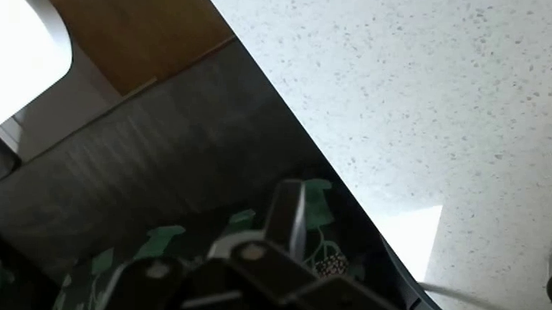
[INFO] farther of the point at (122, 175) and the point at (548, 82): the point at (122, 175)
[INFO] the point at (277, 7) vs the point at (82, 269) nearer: the point at (277, 7)
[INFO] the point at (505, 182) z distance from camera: 42.1 centimeters
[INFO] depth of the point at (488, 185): 42.9 centimeters
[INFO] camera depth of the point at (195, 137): 122.2 centimeters
